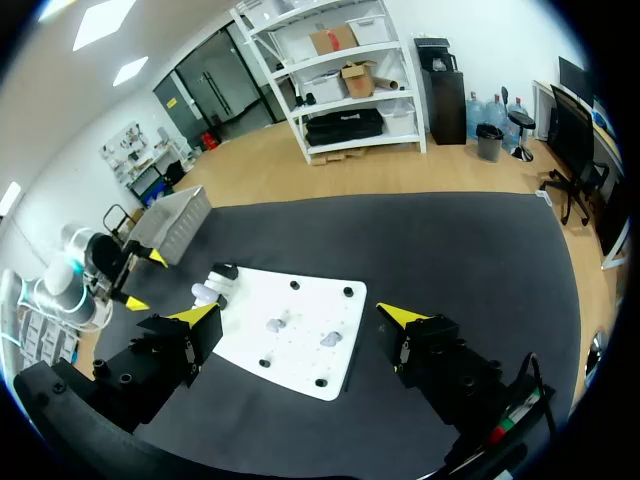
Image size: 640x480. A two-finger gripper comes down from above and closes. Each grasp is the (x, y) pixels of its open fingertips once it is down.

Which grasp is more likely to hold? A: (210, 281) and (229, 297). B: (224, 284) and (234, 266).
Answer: B

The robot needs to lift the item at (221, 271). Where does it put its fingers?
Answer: [[225, 286], [238, 265]]

